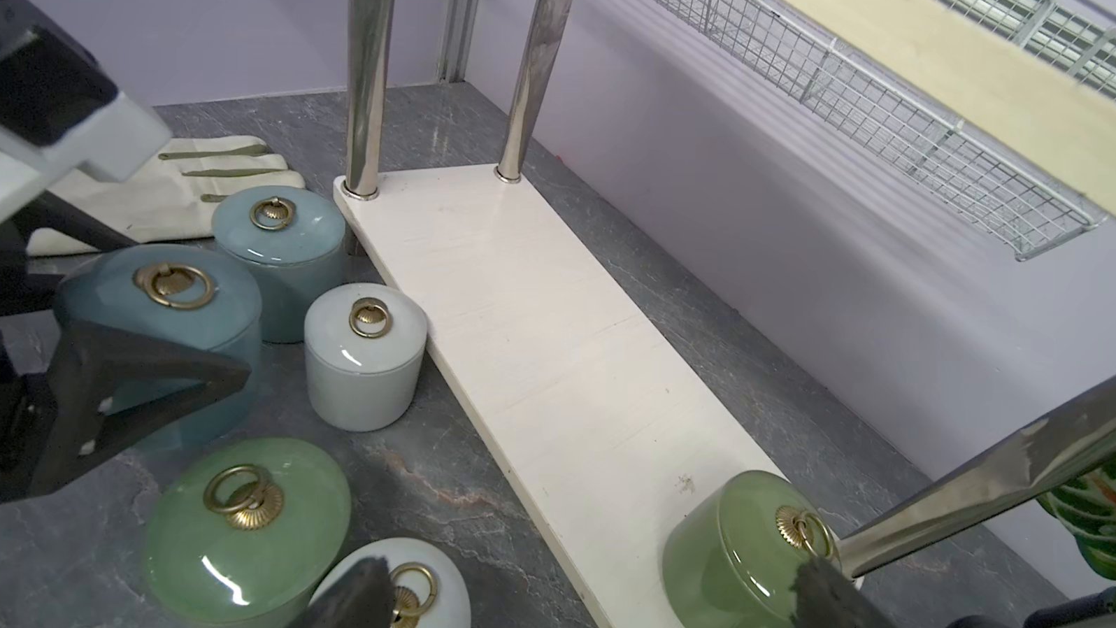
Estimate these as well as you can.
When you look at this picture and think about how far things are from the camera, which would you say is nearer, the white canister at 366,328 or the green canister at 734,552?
The green canister.
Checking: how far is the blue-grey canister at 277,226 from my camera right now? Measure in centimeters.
Around 32.3 centimeters.
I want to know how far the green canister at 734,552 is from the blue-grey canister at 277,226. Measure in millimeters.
Around 347 millimeters.
